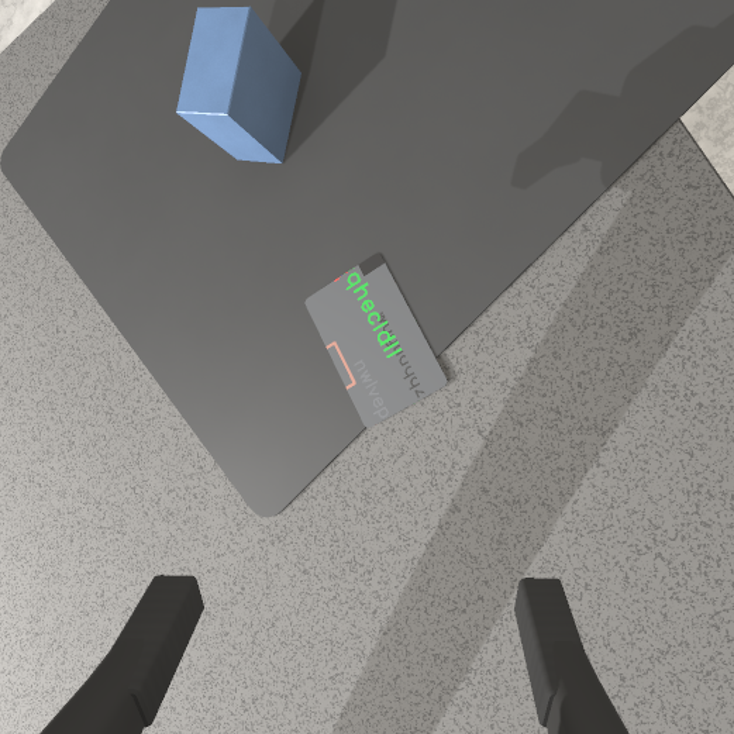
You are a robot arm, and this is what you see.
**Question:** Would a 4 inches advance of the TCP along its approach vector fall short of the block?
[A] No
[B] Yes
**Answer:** [B]

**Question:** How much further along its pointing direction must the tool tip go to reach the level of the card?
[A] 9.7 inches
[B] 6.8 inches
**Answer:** [B]

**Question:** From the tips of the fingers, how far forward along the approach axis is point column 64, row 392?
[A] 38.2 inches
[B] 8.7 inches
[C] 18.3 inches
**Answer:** [B]

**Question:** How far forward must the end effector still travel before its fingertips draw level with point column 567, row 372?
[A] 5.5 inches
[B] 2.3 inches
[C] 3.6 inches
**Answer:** [A]

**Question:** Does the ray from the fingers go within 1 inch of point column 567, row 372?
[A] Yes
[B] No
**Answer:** [B]

